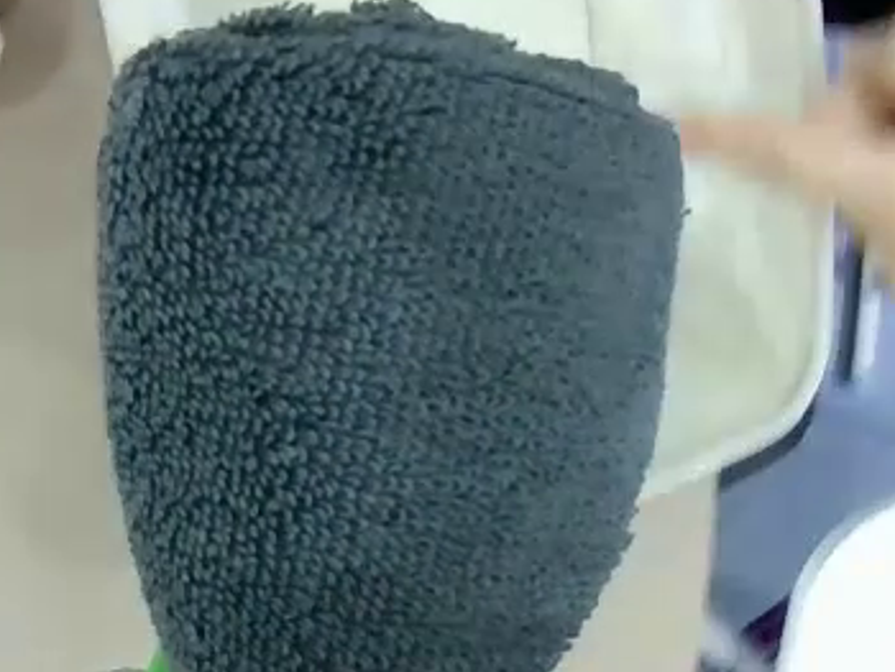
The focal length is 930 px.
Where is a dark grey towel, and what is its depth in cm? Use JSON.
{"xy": [392, 399], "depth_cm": 9.1}
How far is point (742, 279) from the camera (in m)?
0.35
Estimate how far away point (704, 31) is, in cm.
33.5
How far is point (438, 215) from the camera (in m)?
0.09
